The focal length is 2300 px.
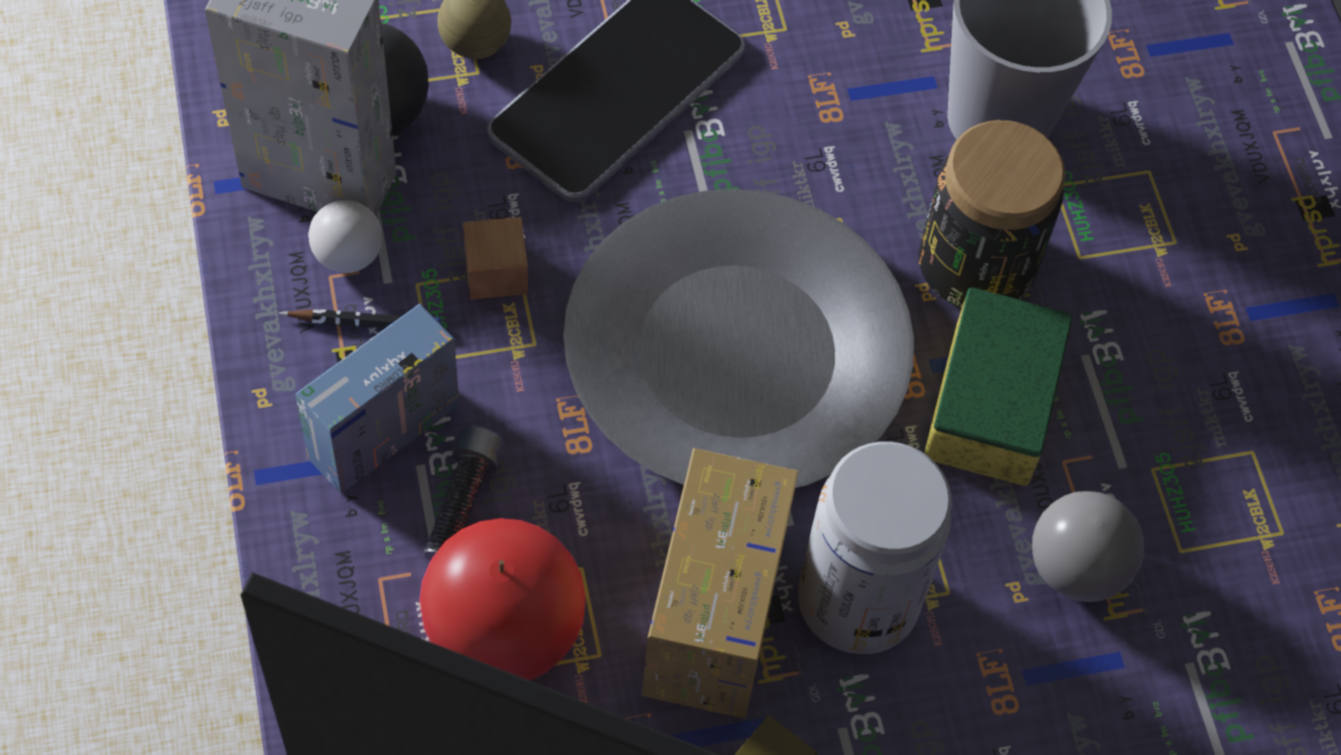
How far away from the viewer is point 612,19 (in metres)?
1.35

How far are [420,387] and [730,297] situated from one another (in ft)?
0.63

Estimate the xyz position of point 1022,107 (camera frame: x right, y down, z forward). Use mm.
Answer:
(195, -149, 1268)

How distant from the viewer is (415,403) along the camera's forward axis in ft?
3.92

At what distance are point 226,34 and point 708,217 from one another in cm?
28.6

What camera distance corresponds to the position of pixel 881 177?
1.32 metres

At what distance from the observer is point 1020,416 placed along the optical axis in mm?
1204

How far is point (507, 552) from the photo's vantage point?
3.657ft

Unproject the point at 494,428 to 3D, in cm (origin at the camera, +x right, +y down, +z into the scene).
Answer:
(-9.4, 2.7, 123.1)

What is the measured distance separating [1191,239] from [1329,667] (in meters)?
0.26

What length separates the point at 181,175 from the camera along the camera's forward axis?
2142 millimetres

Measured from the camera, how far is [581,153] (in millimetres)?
1308

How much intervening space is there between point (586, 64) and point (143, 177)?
0.92 metres

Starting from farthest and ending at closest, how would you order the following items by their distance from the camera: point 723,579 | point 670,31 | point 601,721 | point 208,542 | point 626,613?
point 208,542, point 670,31, point 626,613, point 723,579, point 601,721

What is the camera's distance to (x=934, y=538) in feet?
3.52

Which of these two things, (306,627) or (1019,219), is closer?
(306,627)

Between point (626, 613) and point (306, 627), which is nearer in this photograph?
point (306, 627)
